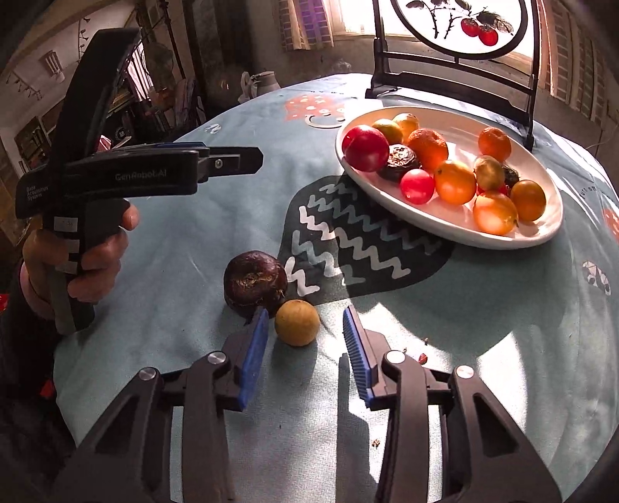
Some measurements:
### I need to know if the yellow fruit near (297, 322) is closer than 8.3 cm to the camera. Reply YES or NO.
NO

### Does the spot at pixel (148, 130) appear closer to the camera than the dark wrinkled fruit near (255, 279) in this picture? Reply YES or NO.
NO

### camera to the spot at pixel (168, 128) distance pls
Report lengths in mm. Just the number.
2335

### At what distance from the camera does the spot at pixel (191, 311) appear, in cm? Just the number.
15.5

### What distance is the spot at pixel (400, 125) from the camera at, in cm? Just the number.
23.1

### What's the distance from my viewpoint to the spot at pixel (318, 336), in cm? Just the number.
13.4

